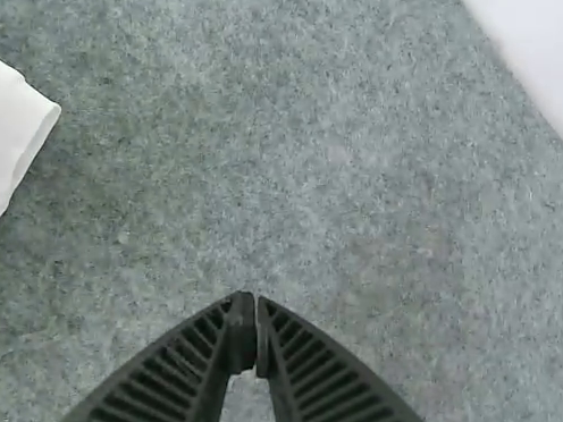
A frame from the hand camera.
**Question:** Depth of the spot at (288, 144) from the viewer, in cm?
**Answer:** 28.1 cm

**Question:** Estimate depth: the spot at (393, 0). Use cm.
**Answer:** 30.4 cm

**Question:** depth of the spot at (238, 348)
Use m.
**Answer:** 0.119 m

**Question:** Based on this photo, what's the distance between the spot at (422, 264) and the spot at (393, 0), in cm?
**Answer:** 15.7 cm

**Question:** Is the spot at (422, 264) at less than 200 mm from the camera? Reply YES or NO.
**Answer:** NO

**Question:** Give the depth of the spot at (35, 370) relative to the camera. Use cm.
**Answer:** 23.8 cm

